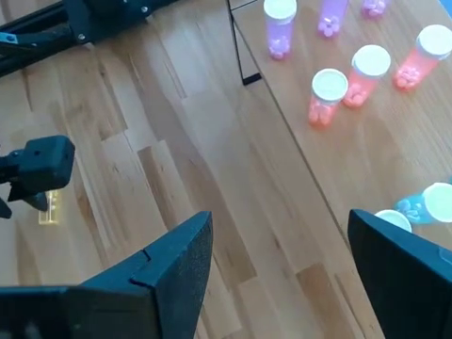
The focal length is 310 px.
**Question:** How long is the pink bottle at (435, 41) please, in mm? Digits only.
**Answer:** 64

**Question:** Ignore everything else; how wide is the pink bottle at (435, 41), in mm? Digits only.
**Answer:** 24

